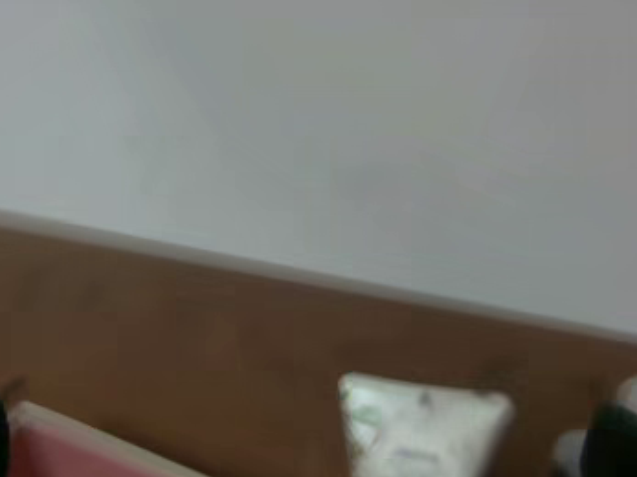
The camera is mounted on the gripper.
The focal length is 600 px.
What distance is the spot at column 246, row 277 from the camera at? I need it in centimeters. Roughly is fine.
About 68 centimeters
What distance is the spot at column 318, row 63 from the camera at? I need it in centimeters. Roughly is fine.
About 55 centimeters
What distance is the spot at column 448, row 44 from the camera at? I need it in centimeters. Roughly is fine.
About 51 centimeters
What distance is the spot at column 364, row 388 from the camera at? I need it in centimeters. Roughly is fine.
About 29 centimeters
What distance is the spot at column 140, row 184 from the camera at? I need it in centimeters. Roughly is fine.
About 70 centimeters
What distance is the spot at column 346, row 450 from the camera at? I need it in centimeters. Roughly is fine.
About 49 centimeters
